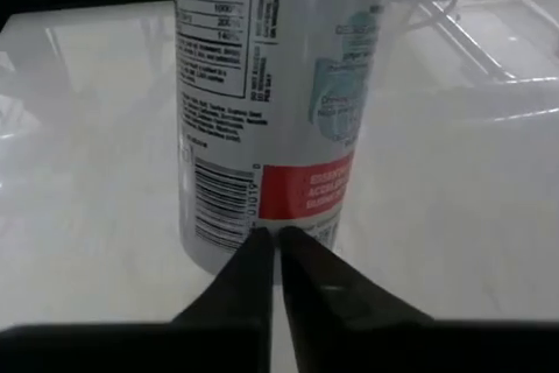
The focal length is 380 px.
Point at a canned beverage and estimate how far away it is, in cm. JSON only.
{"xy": [276, 33], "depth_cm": 8.6}
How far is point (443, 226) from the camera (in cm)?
19.8
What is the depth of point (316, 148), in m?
0.100
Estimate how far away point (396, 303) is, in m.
0.065
